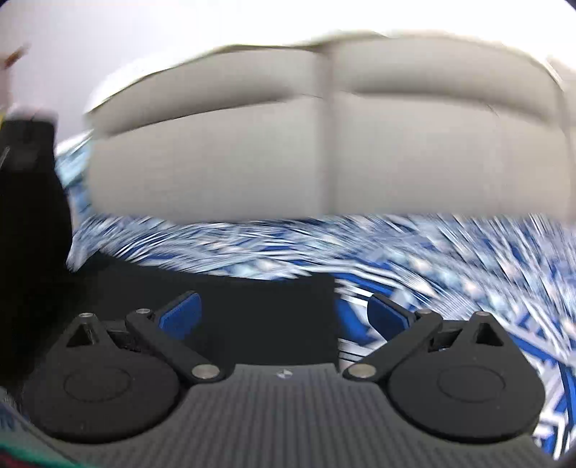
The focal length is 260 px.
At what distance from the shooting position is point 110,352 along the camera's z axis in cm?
5.5

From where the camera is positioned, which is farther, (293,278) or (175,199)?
(175,199)

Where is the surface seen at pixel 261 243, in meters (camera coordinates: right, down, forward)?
(-0.033, 0.021, 0.381)

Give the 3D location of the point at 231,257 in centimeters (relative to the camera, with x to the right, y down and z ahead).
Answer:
(-6.9, 3.8, 34.2)

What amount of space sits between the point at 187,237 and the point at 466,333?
16.42 inches

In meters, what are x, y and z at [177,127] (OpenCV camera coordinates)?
(-0.230, -0.216, 0.514)

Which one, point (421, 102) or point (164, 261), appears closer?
point (164, 261)

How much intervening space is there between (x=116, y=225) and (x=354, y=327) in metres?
0.566

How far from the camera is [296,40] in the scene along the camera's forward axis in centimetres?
46.6

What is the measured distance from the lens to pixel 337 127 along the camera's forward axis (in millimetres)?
476

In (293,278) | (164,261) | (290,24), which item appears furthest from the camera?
(290,24)

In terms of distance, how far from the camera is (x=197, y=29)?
1.818ft

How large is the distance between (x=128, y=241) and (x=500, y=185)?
70.5 centimetres

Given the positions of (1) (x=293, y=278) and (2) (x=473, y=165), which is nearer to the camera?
(1) (x=293, y=278)

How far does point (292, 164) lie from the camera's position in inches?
19.04

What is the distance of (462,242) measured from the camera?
0.335 meters

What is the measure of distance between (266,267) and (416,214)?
30.3 centimetres

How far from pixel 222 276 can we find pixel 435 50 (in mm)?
566

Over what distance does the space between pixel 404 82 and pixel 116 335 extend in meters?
0.561

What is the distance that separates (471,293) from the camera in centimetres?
22.6

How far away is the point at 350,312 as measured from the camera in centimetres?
23.2

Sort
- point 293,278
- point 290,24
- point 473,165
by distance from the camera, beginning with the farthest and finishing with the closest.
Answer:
point 290,24, point 473,165, point 293,278

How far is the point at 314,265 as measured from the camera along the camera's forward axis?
1.023 ft
